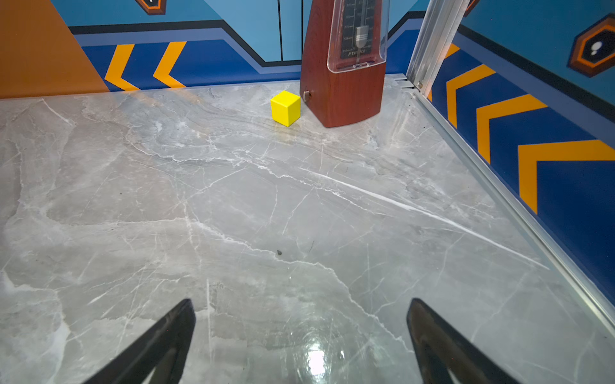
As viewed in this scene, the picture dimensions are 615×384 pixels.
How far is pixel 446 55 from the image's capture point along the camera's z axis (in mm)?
377

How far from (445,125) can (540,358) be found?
0.981ft

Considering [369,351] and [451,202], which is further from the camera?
[451,202]

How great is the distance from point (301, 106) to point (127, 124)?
249 mm

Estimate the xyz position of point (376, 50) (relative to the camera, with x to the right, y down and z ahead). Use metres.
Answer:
(0.092, -0.155, 0.260)

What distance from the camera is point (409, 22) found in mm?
377

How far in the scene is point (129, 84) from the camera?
39.6 cm

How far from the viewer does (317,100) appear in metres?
0.297

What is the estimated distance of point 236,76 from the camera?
0.407 m

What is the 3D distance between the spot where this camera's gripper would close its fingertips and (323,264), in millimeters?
88

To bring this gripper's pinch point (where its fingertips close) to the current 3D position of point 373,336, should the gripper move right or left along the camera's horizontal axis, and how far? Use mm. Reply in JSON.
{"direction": "right", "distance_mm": 50}

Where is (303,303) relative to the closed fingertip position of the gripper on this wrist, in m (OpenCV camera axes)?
(0.001, 0.031, 0.067)

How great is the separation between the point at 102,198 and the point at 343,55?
0.300 m

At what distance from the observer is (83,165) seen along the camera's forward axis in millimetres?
254

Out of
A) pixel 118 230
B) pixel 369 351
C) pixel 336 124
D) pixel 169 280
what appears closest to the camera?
pixel 369 351

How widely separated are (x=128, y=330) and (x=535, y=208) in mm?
427

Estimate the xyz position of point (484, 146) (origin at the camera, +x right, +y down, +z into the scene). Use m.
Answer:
(0.274, -0.057, 0.320)

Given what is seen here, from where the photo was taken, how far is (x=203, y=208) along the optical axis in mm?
215

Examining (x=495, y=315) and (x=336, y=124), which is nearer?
(x=495, y=315)

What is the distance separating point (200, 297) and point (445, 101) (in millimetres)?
461

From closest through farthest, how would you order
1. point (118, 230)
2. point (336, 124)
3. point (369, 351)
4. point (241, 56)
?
point (369, 351), point (118, 230), point (336, 124), point (241, 56)

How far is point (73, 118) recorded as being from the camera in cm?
31.4

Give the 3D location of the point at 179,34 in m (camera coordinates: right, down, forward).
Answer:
(-0.198, -0.234, 0.353)

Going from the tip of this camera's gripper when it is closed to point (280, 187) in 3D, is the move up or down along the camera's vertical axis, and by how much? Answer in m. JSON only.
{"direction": "up", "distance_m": 0.051}

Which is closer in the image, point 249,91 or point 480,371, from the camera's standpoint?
point 480,371

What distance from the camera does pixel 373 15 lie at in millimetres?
239

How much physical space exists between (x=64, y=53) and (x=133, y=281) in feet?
1.367
